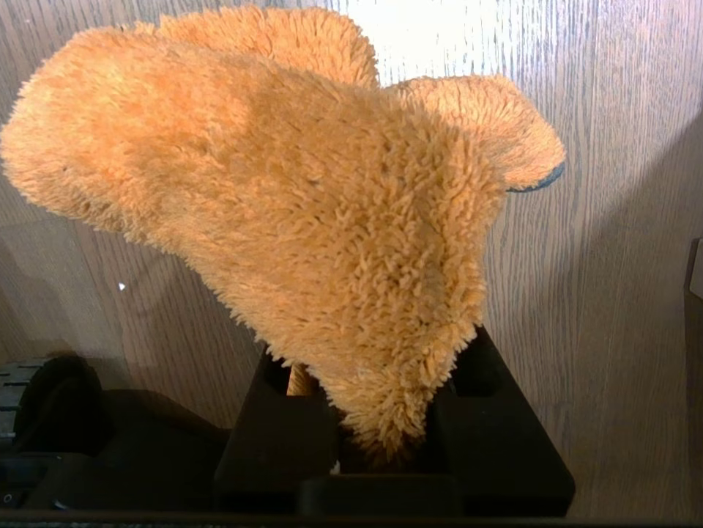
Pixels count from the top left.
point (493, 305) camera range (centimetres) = 49.3
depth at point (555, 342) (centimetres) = 51.1
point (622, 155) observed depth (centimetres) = 43.4
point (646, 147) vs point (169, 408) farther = point (169, 408)
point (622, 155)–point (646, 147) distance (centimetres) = 2.2
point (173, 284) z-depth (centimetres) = 45.8
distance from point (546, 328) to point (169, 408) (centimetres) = 42.0
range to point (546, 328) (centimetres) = 50.3
